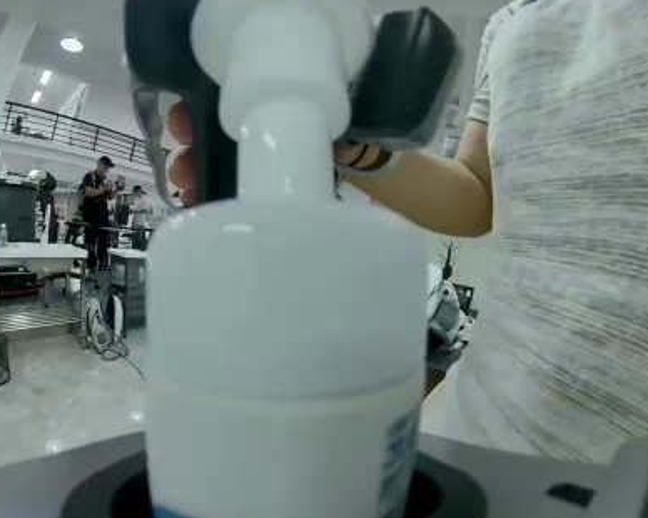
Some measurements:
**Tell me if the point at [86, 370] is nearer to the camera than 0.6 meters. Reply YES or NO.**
NO

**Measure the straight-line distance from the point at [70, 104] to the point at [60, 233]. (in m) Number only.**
7.01

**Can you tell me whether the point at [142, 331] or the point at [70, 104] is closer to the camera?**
point at [142, 331]

